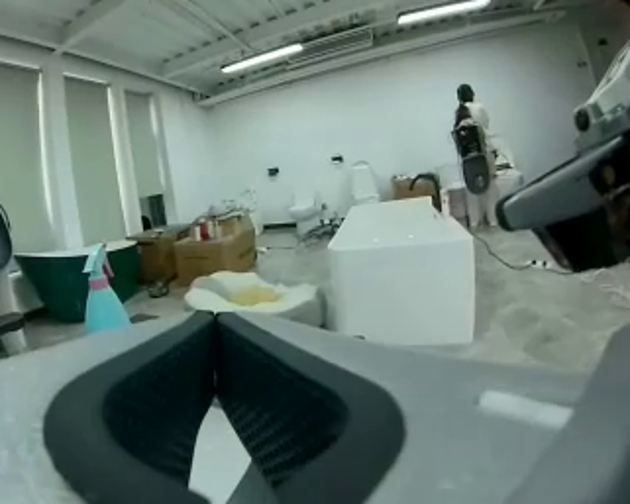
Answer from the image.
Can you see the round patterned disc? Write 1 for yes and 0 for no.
0
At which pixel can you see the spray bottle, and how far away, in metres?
column 103, row 293, 0.4 m
